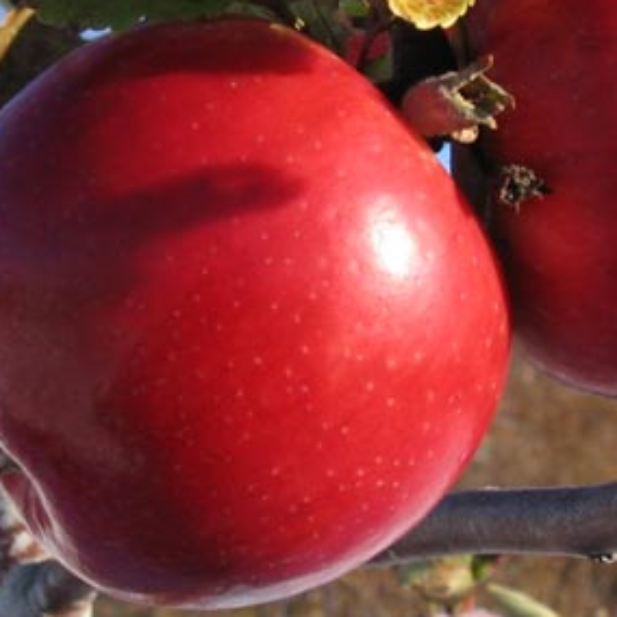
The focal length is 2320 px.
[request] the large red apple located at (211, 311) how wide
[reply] 3.0 in wide.
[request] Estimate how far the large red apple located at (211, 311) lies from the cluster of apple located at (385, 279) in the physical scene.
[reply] Roughly 0.9 in in a straight line.
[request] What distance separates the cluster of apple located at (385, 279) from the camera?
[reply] Somewhere near 11.9 in.
